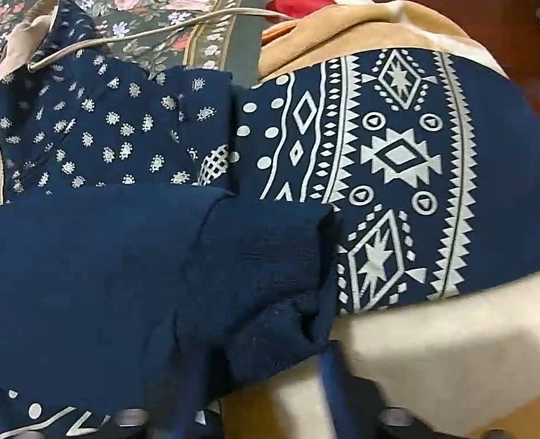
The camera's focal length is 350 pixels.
- The point seen at (383, 127) to the surface at (340, 380), how far? In centimeters, please.
- The vector from the point seen at (383, 127) to the surface at (340, 380) has a length of 12.7 centimeters.
- I want to know how far the point seen at (275, 287) is from the camera. In centimeters, please.
- The point seen at (275, 287) appears at a camera distance of 12.9 centimeters.
- So how far away from us is the point seen at (383, 127) in this picture? In centimeters, please.
- The scene depth at the point seen at (383, 127) is 16.9 centimeters.
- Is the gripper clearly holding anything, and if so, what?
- No, the gripper isn't clearly holding anything, though its blurry tips are close to the navy fabric.
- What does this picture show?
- Navy blue fabric items, some with white patterns, lie on a pale surface beside orange and floral cloth, with blurry dark gripper tips at the bottom edge.
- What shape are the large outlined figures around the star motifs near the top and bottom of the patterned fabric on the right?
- Diamonds
- Looking at this photo, what's the depth of the surface at (340, 380)? In centimeters, please.
- Seen from the camera, the surface at (340, 380) lies at a depth of 9.1 centimeters.
